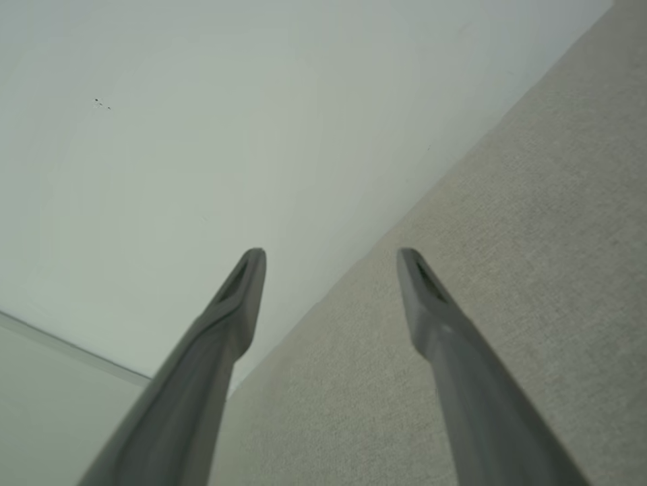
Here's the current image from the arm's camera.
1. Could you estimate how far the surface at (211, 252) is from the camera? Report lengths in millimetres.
745 millimetres
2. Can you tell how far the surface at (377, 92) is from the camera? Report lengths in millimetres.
540 millimetres
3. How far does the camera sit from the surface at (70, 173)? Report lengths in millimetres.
667 millimetres
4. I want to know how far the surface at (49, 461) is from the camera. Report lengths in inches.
30.2 inches
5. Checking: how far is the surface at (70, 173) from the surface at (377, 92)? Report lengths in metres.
0.634 metres
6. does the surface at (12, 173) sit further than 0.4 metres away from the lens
Yes
